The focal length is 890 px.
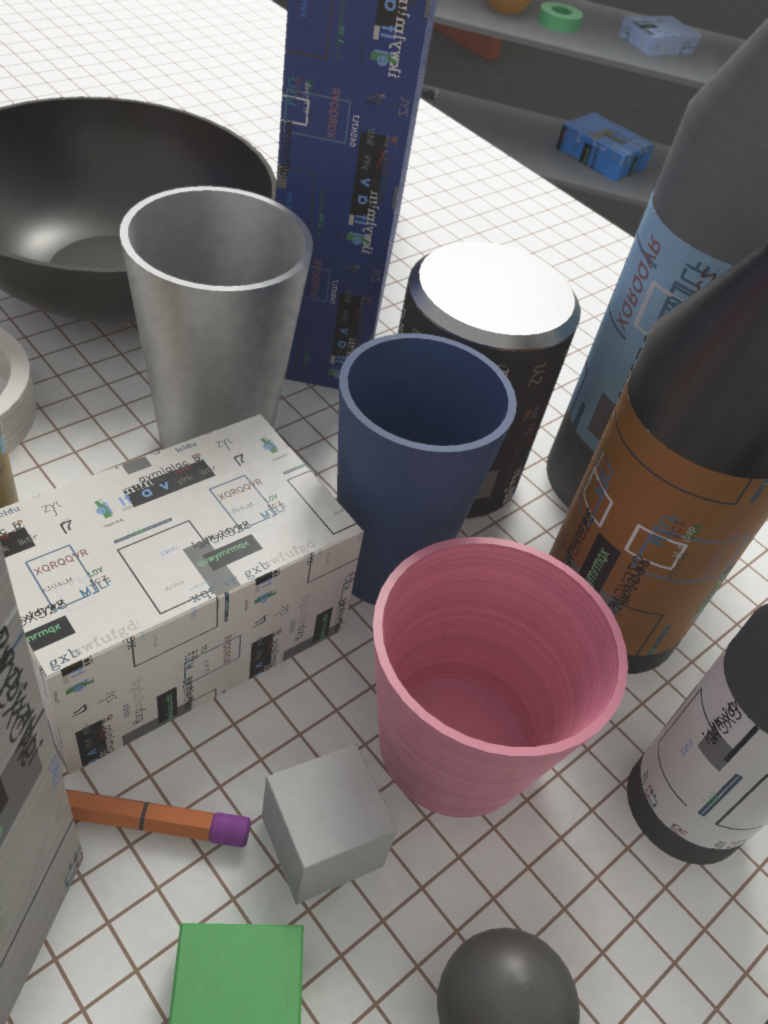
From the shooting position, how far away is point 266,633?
1.104 feet

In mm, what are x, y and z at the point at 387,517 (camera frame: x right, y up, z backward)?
(1, -2, -338)

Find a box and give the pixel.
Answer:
[174,581]

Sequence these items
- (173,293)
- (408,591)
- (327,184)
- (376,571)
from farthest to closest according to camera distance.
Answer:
(327,184)
(376,571)
(173,293)
(408,591)

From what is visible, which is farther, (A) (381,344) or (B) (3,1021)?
(A) (381,344)

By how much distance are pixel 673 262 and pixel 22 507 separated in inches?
10.19

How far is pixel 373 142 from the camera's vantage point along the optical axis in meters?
0.38

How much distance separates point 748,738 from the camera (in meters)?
0.27

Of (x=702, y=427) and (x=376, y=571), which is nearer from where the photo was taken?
(x=702, y=427)

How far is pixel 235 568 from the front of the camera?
0.31 metres

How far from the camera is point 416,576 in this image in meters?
0.32

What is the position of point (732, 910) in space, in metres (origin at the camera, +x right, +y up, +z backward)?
(0.126, -0.144, -0.321)

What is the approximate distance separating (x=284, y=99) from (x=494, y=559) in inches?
8.29

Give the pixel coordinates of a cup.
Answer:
(214, 329)

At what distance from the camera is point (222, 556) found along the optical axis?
0.31 m

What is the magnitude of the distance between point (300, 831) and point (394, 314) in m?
0.34

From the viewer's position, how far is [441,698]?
35.7 cm

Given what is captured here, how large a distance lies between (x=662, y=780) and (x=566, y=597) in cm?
7.3

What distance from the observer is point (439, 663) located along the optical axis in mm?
357
